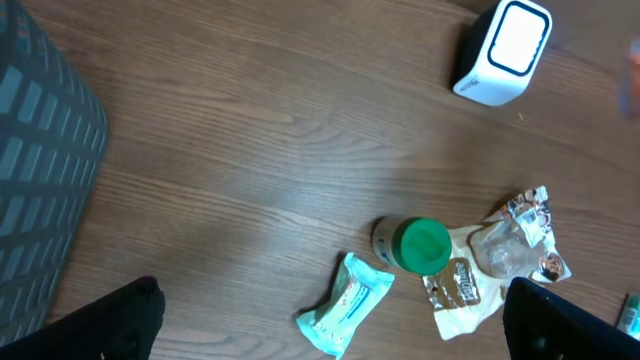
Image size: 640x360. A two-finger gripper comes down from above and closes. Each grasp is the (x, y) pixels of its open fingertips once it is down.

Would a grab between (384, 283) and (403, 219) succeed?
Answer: No

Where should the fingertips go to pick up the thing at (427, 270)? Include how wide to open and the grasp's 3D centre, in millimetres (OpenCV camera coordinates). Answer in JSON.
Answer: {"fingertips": [[406, 279], [418, 209]], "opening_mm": 85, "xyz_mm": [111, 77, 396]}

